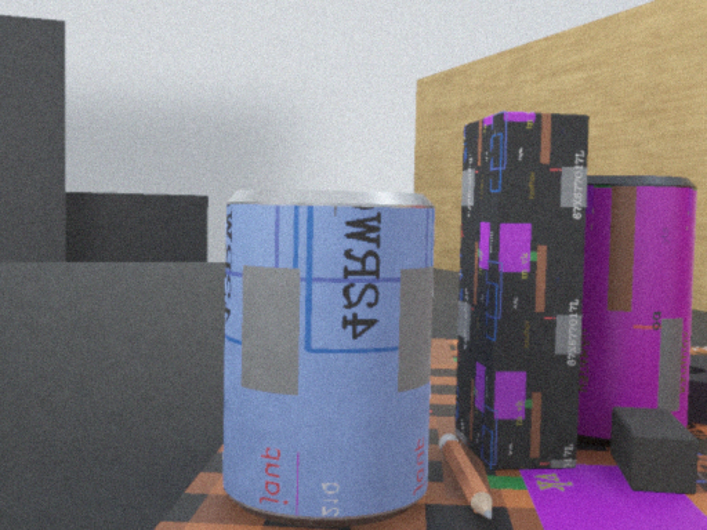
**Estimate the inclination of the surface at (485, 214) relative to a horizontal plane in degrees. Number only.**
90

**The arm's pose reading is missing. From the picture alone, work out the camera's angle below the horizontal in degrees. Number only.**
4

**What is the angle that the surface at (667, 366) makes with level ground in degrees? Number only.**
90

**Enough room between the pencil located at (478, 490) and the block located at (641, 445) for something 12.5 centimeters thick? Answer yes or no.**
no

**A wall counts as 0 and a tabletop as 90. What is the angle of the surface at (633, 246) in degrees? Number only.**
0

